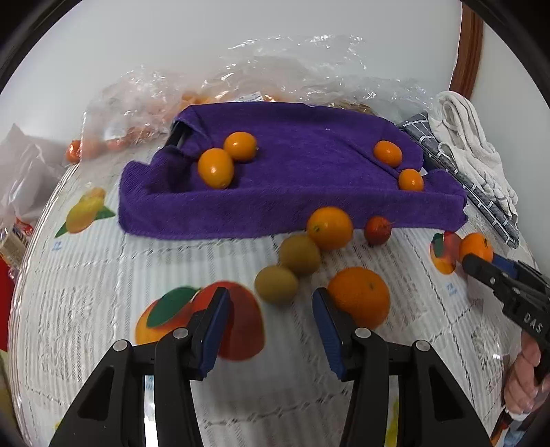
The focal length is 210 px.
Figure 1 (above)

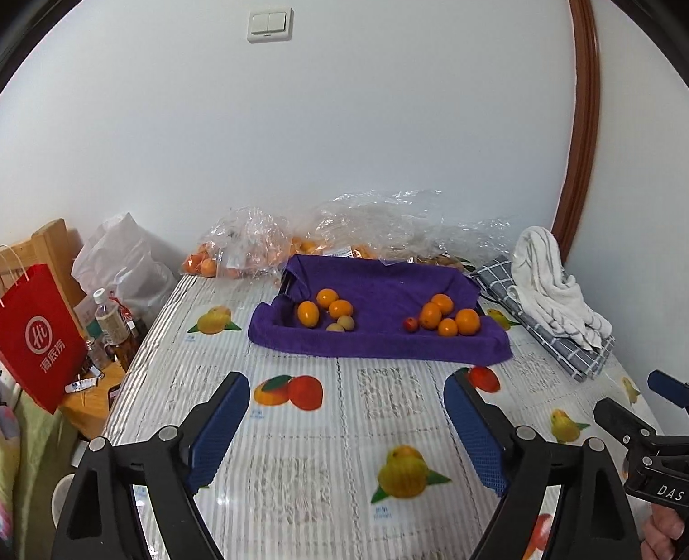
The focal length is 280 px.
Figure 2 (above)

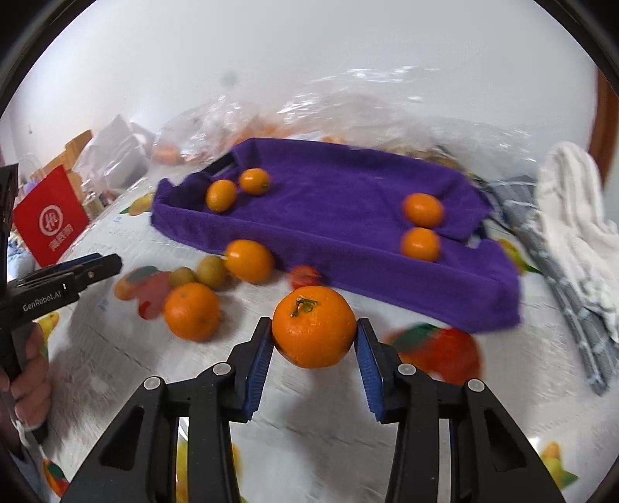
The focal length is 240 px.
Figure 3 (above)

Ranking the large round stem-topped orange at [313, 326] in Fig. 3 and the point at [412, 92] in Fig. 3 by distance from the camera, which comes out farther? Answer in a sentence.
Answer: Out of the large round stem-topped orange at [313, 326] in Fig. 3 and the point at [412, 92] in Fig. 3, the one further from the camera is the point at [412, 92] in Fig. 3.
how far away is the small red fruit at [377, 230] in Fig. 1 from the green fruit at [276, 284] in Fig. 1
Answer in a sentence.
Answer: The estimated distance from the small red fruit at [377, 230] in Fig. 1 to the green fruit at [276, 284] in Fig. 1 is 91 mm.
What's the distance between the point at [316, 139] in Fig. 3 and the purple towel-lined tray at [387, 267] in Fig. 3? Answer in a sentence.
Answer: The distance of the point at [316, 139] in Fig. 3 from the purple towel-lined tray at [387, 267] in Fig. 3 is about 260 mm.
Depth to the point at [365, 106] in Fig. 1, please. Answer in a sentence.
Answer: The depth of the point at [365, 106] in Fig. 1 is 307 mm.
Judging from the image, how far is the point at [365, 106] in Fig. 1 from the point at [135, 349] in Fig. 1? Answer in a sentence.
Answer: Measured point to point, the point at [365, 106] in Fig. 1 and the point at [135, 349] in Fig. 1 are 442 mm apart.
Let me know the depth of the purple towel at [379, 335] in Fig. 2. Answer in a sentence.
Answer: From the lens, the purple towel at [379, 335] in Fig. 2 is about 352 mm away.
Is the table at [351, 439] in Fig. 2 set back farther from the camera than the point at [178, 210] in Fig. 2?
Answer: No
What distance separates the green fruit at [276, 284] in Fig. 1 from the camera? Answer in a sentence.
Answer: The scene depth at the green fruit at [276, 284] in Fig. 1 is 118 mm.
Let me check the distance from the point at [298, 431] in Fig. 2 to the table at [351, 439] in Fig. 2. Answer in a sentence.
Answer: Taking depth into account, the point at [298, 431] in Fig. 2 and the table at [351, 439] in Fig. 2 are 59 mm apart.
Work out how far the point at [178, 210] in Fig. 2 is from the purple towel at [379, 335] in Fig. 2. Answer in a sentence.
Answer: Going straight from the point at [178, 210] in Fig. 2 to the purple towel at [379, 335] in Fig. 2 covers 549 mm.
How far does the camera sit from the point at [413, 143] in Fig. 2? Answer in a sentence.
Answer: The point at [413, 143] in Fig. 2 appears at a camera distance of 535 mm.
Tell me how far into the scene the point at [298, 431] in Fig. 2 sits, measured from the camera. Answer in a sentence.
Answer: The range from the camera to the point at [298, 431] in Fig. 2 is 265 mm.
